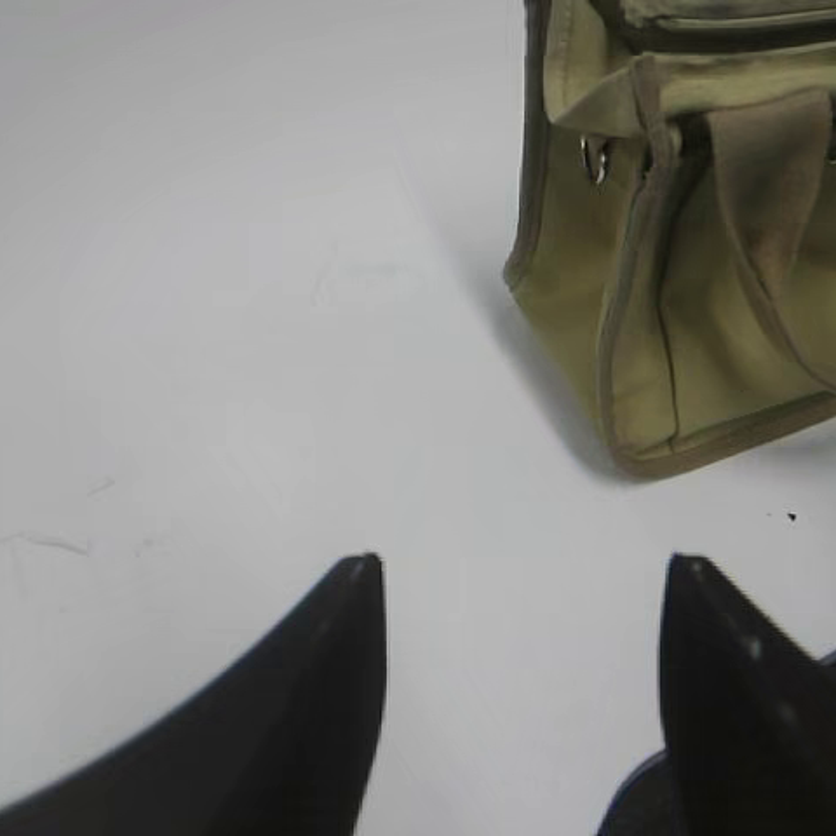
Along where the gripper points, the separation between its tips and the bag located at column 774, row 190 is nineteen centimetres.
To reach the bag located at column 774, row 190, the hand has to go right.
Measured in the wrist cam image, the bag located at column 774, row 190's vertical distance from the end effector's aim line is four centimetres up.
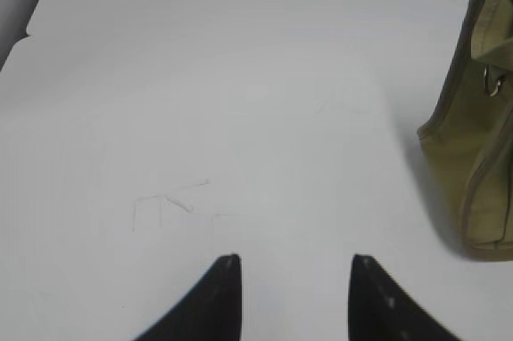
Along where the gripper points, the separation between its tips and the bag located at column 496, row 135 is seventeen centimetres.
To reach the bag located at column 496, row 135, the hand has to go right.
